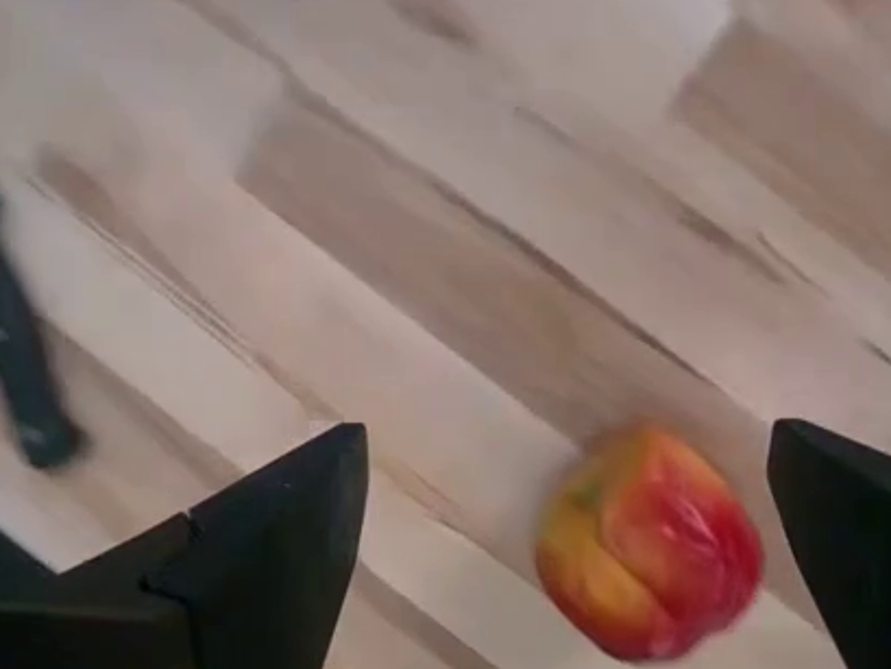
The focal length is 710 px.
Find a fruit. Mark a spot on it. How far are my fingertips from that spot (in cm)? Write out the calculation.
Where the fingertips would meet: at (585, 444), depth ~ 10.9 cm
Fruit: at (648, 552), depth ~ 18.0 cm
Ahead = object depth - fingertip depth = 18.0 - 10.9 = 7.1 cm
Right of the fingertips ~ 2.3 cm
Down from the fingertips ~ 4.0 cm
Total distance = sqrt(ahead**2 + right**2 + down**2) = sqrt(7.1**2 + 2.3**2 + 4.0**2) = 8.5 cm
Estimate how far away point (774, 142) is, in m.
0.202
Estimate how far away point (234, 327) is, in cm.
24.9
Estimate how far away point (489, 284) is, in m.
0.228
